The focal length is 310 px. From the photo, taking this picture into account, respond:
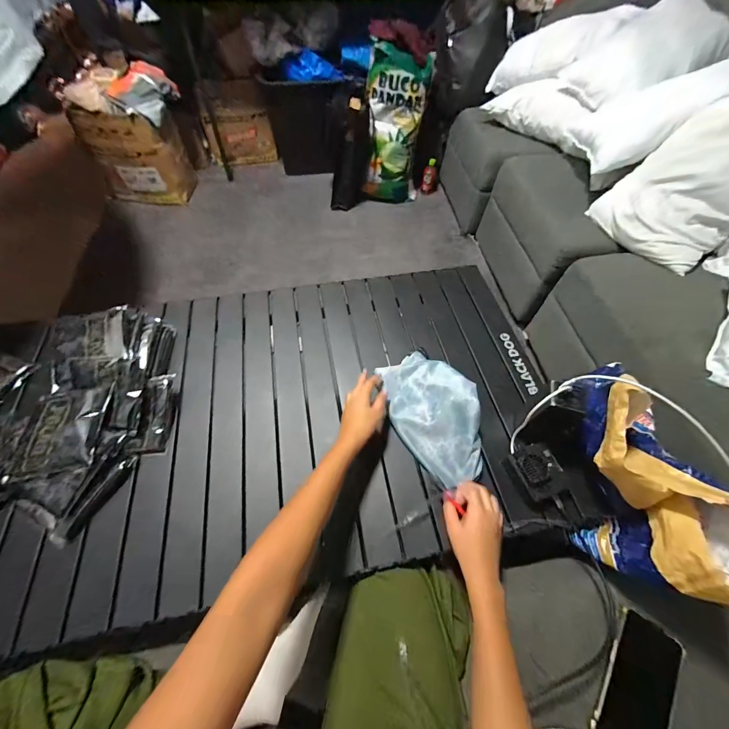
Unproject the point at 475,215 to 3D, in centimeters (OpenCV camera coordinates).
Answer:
(50.7, -67.6, 143.1)

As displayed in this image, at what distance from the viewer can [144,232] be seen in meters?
1.58

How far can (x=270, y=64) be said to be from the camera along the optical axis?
1502 millimetres

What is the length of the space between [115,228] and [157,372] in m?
1.40

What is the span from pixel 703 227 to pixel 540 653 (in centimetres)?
113.0

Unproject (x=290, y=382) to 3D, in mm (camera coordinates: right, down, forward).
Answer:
(-147, 35, 620)

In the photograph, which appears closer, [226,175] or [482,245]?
[482,245]

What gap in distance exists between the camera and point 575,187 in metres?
1.08

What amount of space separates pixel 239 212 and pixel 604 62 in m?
1.68

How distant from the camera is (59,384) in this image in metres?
0.56

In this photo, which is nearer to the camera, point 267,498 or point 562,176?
point 267,498

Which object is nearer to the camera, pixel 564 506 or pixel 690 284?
pixel 564 506

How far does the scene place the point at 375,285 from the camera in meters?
0.77

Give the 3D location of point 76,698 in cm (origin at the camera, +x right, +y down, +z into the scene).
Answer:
(-31.3, 36.3, 34.2)

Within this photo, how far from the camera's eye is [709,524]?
0.44 meters

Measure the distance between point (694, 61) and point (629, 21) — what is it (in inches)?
10.15

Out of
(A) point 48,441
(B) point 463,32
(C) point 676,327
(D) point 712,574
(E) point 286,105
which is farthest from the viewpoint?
(E) point 286,105

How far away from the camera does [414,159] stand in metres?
1.63

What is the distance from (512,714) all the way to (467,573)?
4.89 inches

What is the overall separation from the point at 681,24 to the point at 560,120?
39.4 cm

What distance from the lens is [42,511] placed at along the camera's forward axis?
47.0 cm

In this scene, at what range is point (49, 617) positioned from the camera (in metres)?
0.43

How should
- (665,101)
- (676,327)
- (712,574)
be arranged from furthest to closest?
(665,101)
(676,327)
(712,574)
